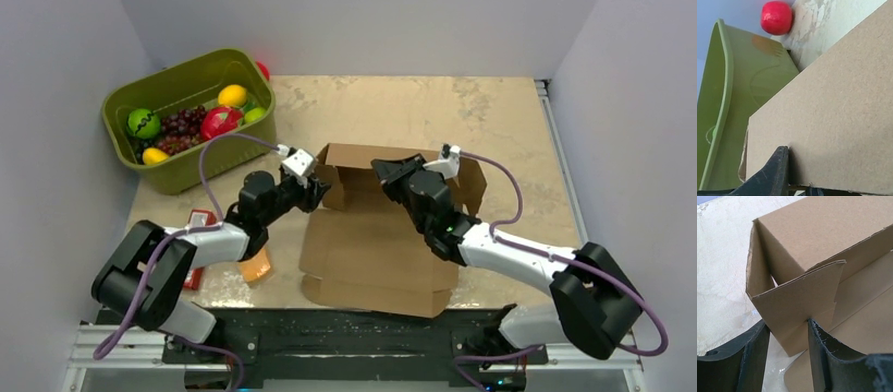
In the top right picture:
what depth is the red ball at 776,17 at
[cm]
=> 60.5 cm.
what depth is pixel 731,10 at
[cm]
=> 67.1 cm.
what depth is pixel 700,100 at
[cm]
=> 70.3 cm.
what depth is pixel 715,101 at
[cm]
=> 71.6 cm.
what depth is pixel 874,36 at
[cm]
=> 9.8 cm.
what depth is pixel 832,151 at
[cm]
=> 10.6 cm.
